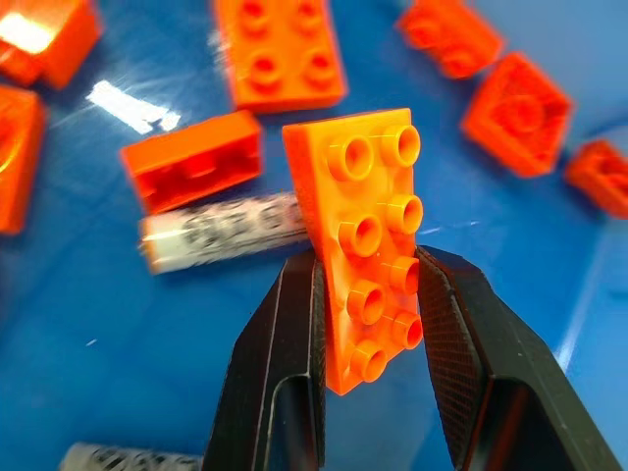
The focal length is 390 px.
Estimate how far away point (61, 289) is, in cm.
9.5
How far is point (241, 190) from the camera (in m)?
0.114
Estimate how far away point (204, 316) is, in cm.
10.6
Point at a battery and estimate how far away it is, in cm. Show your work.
Location: (188, 237)
Endpoints: (215, 203), (227, 258)
Size in pixels = √((227 - 215)² + (258 - 203)²) = 56 px
True size ≈ 1.5 cm
Distance from the camera = focal length · true size / size in pixels = 390 · 1.5 / 56 = 10.4 cm
